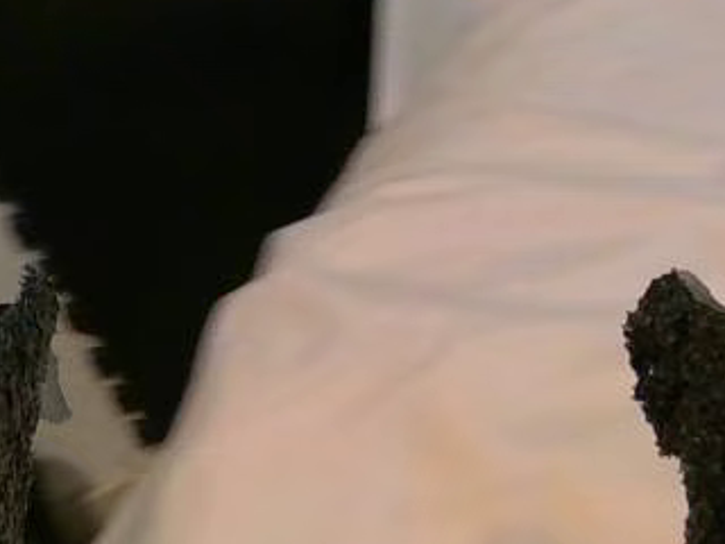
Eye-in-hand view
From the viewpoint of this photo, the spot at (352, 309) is 0.362 metres away.
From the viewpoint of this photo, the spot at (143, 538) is 0.344 metres away.
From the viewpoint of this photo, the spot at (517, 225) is 0.370 metres away.
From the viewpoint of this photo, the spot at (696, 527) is 0.100 metres away.
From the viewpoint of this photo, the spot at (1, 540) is 0.088 metres away.
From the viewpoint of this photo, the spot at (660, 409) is 0.110 metres away.
